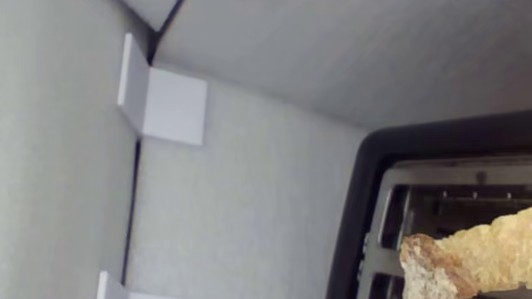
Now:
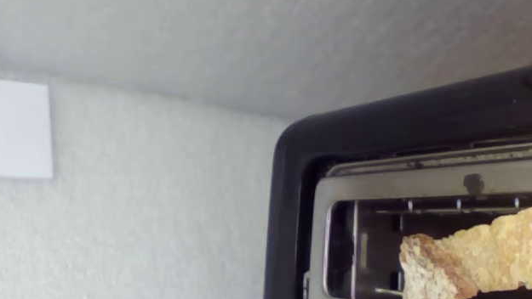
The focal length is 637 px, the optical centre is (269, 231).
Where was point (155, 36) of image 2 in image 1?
[287, 57]
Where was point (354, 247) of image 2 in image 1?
[403, 219]
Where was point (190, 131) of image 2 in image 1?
[297, 128]
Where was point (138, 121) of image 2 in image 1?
[262, 115]
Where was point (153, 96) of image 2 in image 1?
[275, 99]
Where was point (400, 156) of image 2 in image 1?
[444, 160]
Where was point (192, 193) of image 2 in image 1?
[292, 173]
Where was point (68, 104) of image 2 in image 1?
[217, 97]
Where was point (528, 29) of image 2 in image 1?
out of view
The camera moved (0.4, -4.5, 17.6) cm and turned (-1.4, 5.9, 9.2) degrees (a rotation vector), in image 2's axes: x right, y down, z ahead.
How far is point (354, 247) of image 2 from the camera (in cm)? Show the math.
In image 1: (403, 219)
Lens distortion: small
With the camera's turn undone = (403, 219) rotated by (1.4, -5.9, -9.2) degrees = (331, 188)
Parallax in y = 188 - 247 = -59 px
Pixels from centre = 188 - 231 = -43 px
Depth = (focal length × move down - pixels from centre × move ahead) / parallax = (637 × (-4.5) - (-43) × 17.6) / (-59) = (-2866.5 - (-756.8)) / (-59) = -2109.7 / (-59) = 35.8 cm
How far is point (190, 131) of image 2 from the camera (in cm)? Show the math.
In image 1: (297, 128)
Lens distortion: small
With the camera's turn undone = (297, 128) rotated by (1.4, -5.9, -9.2) degrees = (213, 114)
Parallax in x = 213 - 190 = 23 px
Pixels from centre = 213 - 269 = -56 px
Depth = (focal length × move right - pixels from centre × move ahead) / parallax = (637 × 0.4 - (-56) × 17.6) / 23 = (254.8 - (-985.6)) / 23 = 1240.4 / 23 = 53.9 cm
